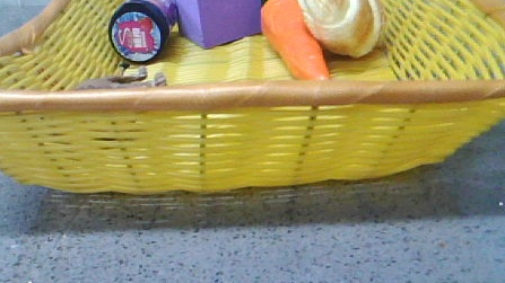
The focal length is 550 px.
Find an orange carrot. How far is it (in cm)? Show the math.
Location: (285, 29)
Opposite edges: (276, 50), (310, 32)
Apparent size = sqrt((310 - 276)^2 + (50 - 32)^2) = 38 px
True size: about 3.1 cm
Depth = focal length * true size / apparent size = 550 * 3.1 / 38 = 44.9 cm
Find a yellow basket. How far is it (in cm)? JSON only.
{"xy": [232, 123], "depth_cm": 23.6}
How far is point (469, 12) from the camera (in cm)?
31.9
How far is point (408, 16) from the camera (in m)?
0.412
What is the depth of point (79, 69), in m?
0.412
